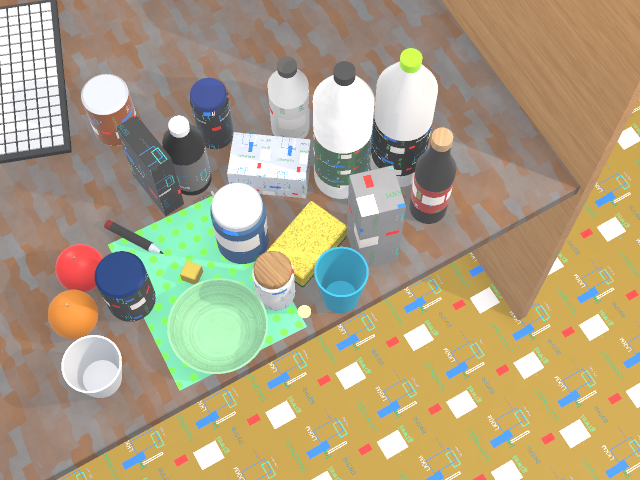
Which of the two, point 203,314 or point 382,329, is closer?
point 203,314

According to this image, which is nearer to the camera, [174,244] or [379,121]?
[379,121]

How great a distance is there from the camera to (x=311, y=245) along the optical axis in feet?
5.39

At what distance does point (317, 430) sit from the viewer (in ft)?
7.27

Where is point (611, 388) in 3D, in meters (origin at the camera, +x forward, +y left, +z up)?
(2.247, -0.611, -0.311)

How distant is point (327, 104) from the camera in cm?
149.3

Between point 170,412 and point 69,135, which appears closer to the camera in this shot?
point 170,412

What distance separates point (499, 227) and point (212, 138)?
1.570ft

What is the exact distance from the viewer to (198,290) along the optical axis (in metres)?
1.63

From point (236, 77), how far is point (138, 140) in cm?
29.1

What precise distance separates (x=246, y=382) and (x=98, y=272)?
0.77m

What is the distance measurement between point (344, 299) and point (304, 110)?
1.059ft

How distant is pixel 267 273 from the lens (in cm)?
155.7

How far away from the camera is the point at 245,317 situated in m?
1.63

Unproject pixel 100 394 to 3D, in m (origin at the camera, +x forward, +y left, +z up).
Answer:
(1.549, 0.317, -0.223)

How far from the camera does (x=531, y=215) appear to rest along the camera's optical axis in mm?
1718

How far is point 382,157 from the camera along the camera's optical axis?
5.430ft
